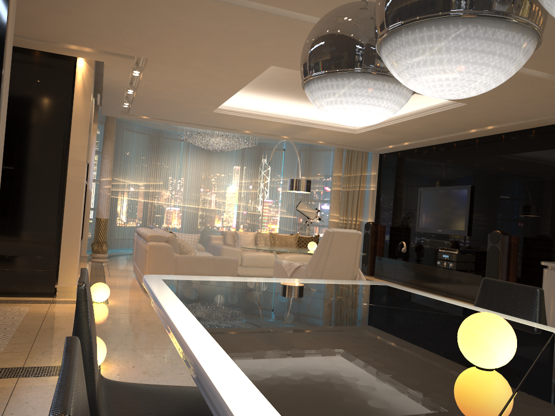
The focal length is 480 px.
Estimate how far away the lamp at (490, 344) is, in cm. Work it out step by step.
Edges: (457, 340), (517, 340)
True size: about 13.7 cm
Size in the image = 517 - 457 = 60 px
Distance = focal length * true size / size in the image = 480 * 13.7 / 60 = 109.6 cm
